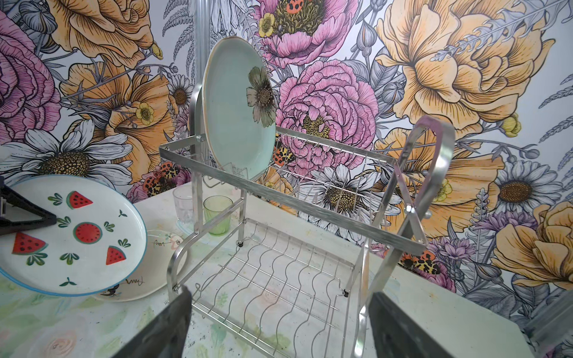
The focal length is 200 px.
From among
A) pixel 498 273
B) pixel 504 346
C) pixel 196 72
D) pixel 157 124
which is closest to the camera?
pixel 504 346

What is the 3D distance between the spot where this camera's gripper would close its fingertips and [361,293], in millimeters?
297

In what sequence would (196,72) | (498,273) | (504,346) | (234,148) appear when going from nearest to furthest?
1. (234,148)
2. (504,346)
3. (498,273)
4. (196,72)

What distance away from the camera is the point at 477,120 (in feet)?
1.53

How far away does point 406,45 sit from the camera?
48.8cm

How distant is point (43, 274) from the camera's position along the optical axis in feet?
1.00

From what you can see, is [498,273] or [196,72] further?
[196,72]

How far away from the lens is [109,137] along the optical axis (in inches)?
23.62

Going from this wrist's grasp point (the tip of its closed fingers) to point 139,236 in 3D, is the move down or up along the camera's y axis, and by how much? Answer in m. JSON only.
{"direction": "down", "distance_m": 0.037}

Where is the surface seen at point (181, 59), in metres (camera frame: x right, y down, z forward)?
(-0.348, -0.427, 0.705)

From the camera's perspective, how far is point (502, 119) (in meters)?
0.45

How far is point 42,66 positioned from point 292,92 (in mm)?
607

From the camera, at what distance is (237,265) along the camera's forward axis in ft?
1.72

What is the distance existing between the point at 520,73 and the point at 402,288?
1.725 feet

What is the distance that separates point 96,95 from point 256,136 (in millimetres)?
507

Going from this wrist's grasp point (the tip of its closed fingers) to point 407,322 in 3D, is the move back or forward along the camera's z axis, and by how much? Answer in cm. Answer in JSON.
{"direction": "back", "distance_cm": 2.3}

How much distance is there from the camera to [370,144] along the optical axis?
59.2 cm

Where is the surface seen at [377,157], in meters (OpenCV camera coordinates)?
(0.183, -0.057, 0.381)

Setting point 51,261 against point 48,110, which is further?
point 48,110

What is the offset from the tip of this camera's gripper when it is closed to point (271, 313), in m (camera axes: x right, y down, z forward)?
(-0.020, 0.200, 0.342)

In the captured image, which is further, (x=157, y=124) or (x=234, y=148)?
(x=157, y=124)

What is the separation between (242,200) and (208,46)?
60.1 centimetres

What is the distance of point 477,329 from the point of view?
0.49m

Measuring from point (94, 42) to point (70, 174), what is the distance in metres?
0.33

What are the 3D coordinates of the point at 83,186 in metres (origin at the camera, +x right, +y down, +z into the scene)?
(-0.365, -0.007, 0.371)

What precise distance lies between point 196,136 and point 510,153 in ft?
2.19

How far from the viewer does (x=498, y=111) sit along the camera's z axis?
446 mm
